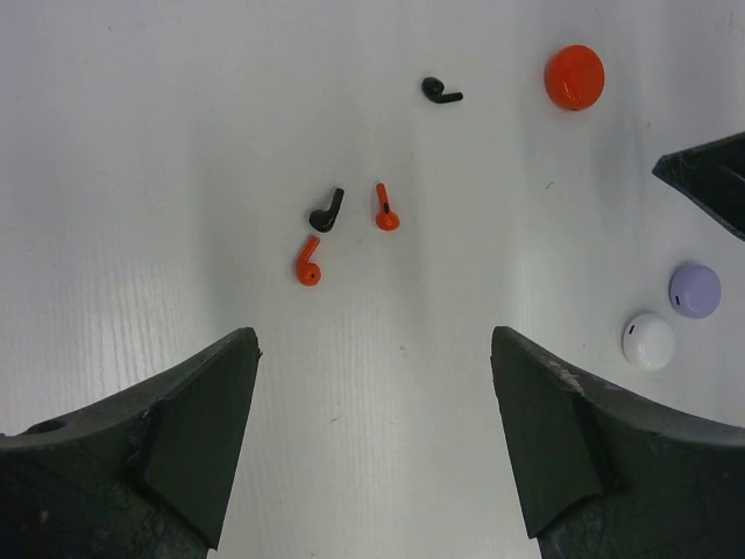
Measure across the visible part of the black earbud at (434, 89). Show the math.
Physical span: about 2.7 cm
Endpoints: (423, 83), (455, 102)
Span in pixels = sqrt((455 - 423)^2 + (102 - 83)^2) = 37 px
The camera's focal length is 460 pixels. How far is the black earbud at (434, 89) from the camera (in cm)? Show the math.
Distance = focal length * physical span / span in pixels = 460 * 2.7 / 37 = 33.6 cm
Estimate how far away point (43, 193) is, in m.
0.25
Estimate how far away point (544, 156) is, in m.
0.36
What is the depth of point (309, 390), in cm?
30.0
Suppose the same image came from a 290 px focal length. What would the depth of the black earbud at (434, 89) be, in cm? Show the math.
Distance = focal length * physical span / span in pixels = 290 * 2.7 / 37 = 21.2 cm
